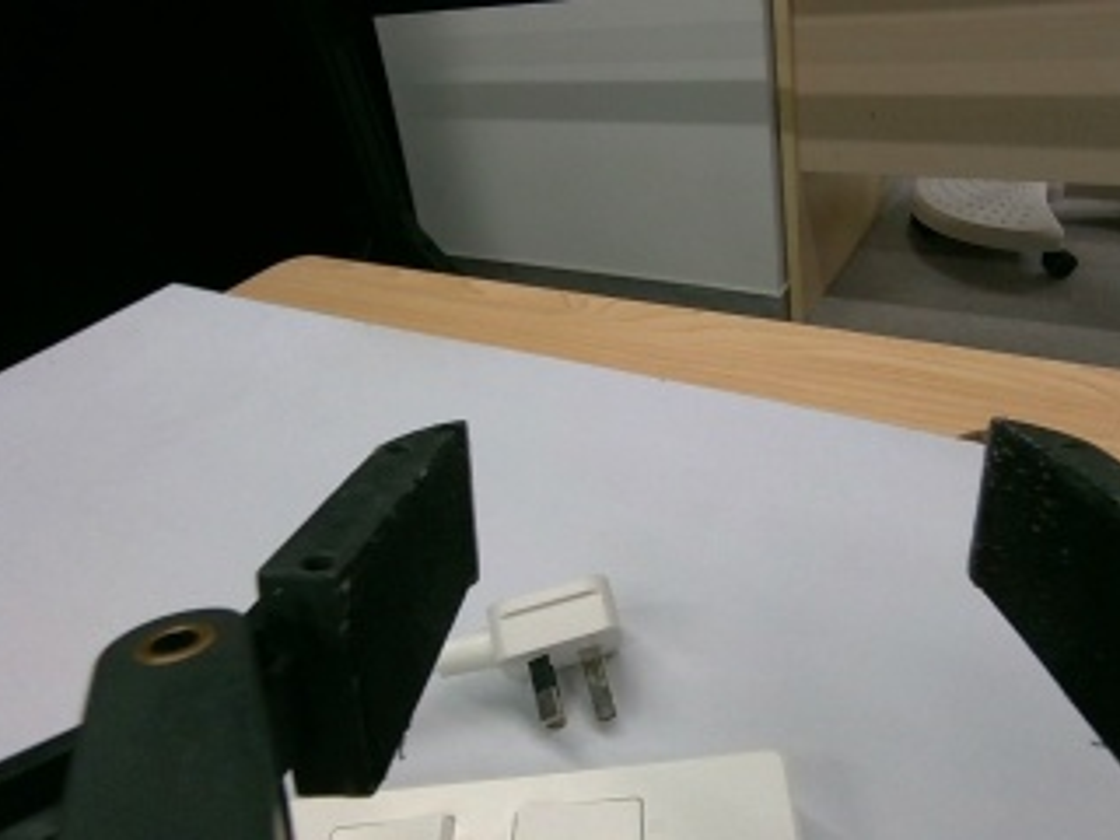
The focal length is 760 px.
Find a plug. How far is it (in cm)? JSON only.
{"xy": [551, 631], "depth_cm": 20.8}
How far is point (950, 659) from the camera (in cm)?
22.0
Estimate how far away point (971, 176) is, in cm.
132.1
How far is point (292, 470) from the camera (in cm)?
33.9
